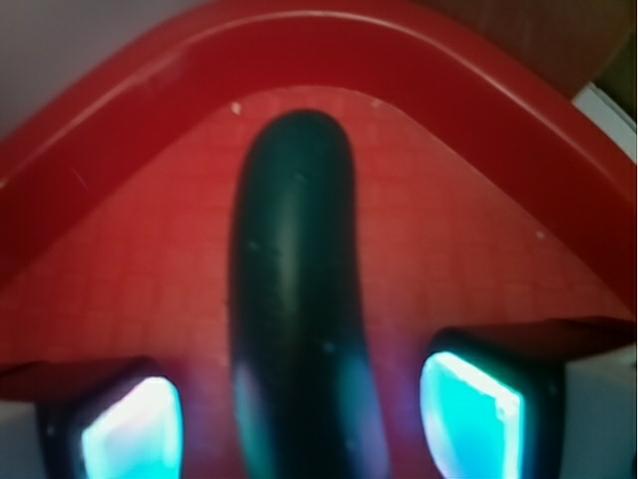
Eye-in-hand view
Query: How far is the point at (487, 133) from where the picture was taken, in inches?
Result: 2.8 in
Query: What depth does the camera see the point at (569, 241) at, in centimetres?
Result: 7.2 cm
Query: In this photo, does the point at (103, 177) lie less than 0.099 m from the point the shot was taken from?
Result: yep
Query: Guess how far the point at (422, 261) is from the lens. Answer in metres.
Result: 0.073 m
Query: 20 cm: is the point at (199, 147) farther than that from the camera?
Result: nope
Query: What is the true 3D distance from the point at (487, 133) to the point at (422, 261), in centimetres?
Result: 3.2 cm
